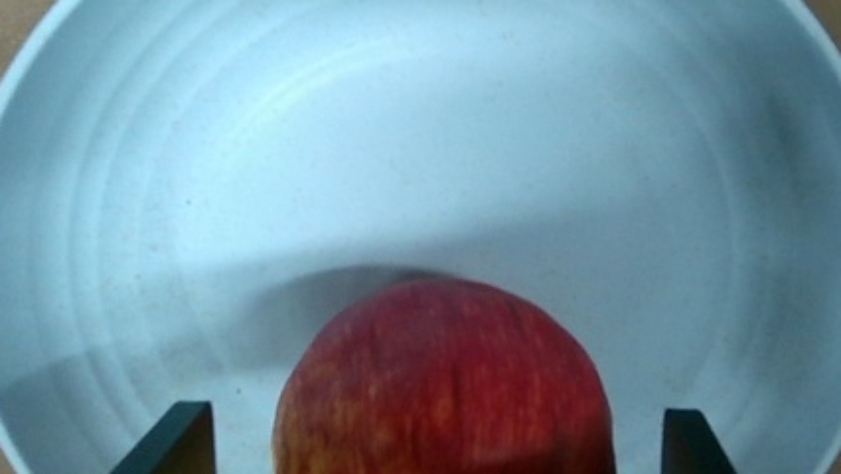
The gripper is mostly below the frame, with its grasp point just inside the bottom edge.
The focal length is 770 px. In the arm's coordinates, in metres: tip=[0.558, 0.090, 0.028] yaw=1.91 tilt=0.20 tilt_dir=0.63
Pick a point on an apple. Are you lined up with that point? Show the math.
Apple: pixel (445, 427)
Where the gripper would land: (439, 453)
Offset right in the image ≈ 0.002 m
Offset up in the image ≈ 0.026 m
Image right, in the arm's axes = (cos(yaw), sin(yaw)) = (cos(1.91), sin(1.91)) = (-0.333, 0.943)
Image up, in the arm's axes = (-sin(yaw), cos(yaw)) = (-0.943, -0.333)
Move = offset right × image right + offset up × image up = 0.002 × (-0.333, 0.943) + 0.026 × (-0.943, -0.333) = (-0.025, -0.007) m
Goal = tip + move = (0.558, 0.090) + (-0.025, -0.007) = (0.533, 0.083) m
Distance to move = √((-0.025)² + (-0.007)²) = 0.026 m
Lined up (within 0.02 m)? 0.026 ≥ 0.02, so no
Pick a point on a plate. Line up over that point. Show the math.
Plate: pixel (383, 62)
Where the gripper would land: (439, 453)
Offset right in the image ≈ -0.009 m
Offset up in the image ≈ 0.082 m
Image right, in the arm's axes = (cos(yaw), sin(yaw)) = (cos(1.91), sin(1.91)) = (-0.333, 0.943)
Image up, in the arm's axes = (-sin(yaw), cos(yaw)) = (-0.943, -0.333)
Move = offset right × image right + offset up × image up = -0.009 × (-0.333, 0.943) + 0.082 × (-0.943, -0.333) = (-0.074, -0.036) m
Goal = tip + move = (0.558, 0.090) + (-0.074, -0.036) = (0.484, 0.054) m
Distance to move = √((-0.074)² + (-0.036)²) = 0.082 m
Lined up to begin with (within 0.02 m)? 0.082 ≥ 0.02, so no
